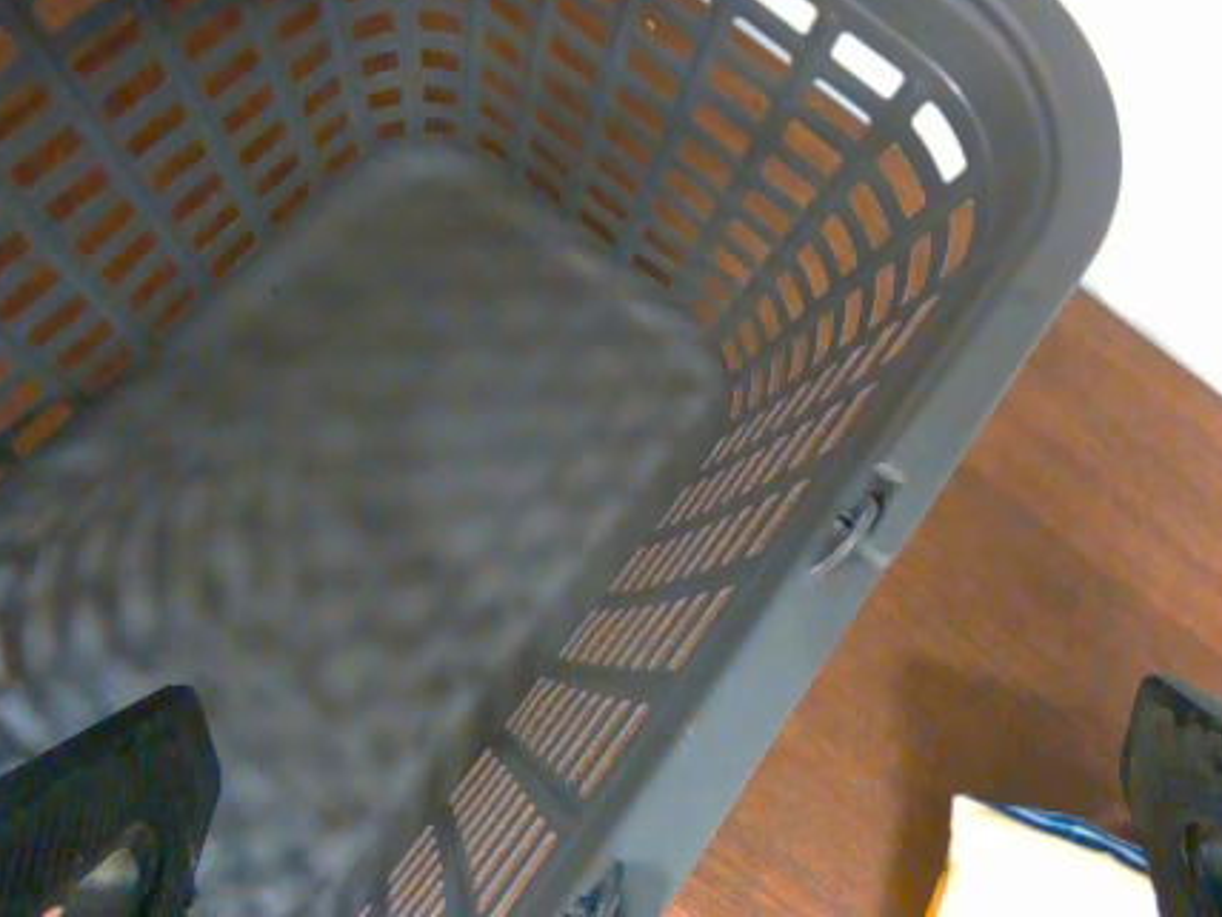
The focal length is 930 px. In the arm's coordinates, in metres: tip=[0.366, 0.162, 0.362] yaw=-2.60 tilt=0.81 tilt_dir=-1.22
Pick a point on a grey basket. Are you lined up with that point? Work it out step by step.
Grey basket: pixel (92, 78)
Spot straight below the gripper: (525, 725)
Gap right in the picture ≈ -0.162 m
Gap up in the picture ≈ 0.202 m
Picture right, in the arm's axes = (cos(yaw), sin(yaw)) = (cos(-2.60), sin(-2.60)) = (-0.857, -0.516)
Picture up, in the arm's axes = (-sin(yaw), cos(yaw)) = (0.516, -0.857)
Move = gap right × picture right + gap up × picture up = -0.162 × (-0.857, -0.516) + 0.202 × (0.516, -0.857) = (0.243, -0.090) m
Goal = tip + move = (0.366, 0.162) + (0.243, -0.090) = (0.609, 0.072) m
Length of the move = √(0.243² + (-0.090)²) = 0.259 m
Lined up (within 0.02 m)? 0.259 ≥ 0.02, so no
